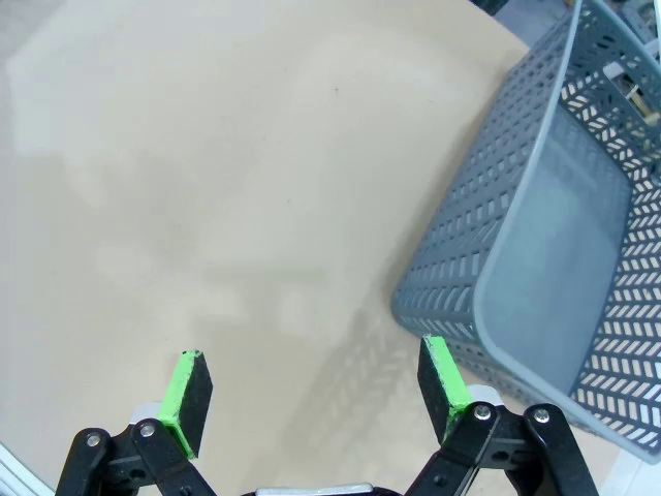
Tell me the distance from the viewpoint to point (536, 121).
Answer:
The depth is 16.8cm.
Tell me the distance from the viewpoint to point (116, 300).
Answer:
The depth is 22.6cm.
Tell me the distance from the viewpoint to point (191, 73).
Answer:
The depth is 25.2cm.
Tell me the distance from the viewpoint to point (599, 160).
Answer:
The depth is 32.0cm.
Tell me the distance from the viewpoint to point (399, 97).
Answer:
The depth is 28.2cm.
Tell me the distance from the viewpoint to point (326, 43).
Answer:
The depth is 27.7cm.
